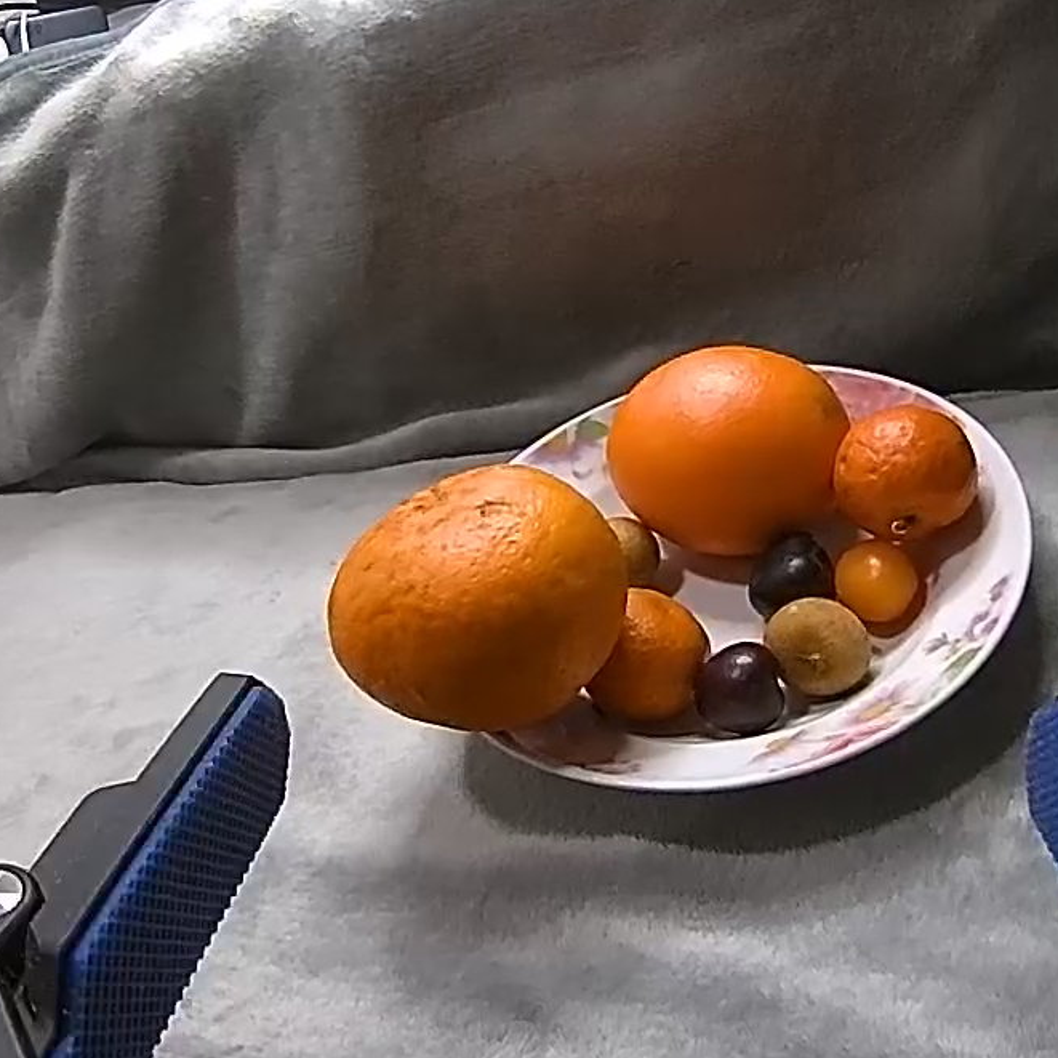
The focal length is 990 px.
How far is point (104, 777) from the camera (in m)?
0.287
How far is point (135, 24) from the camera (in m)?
0.374
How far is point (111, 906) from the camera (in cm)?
6.9
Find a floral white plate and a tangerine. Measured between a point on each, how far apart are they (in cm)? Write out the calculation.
Floral white plate: pixel (977, 562), depth ≈ 26.2 cm
Tangerine: pixel (727, 440), depth ≈ 28.2 cm
Gap in the image plane ≈ 7.6 cm
Depth gap = 28.2 − 26.2 = 2.0 cm
Straight-line distance = √(gap in the image plane² + depth gap²) = √(7.6² + 2.0²) = 7.9 cm
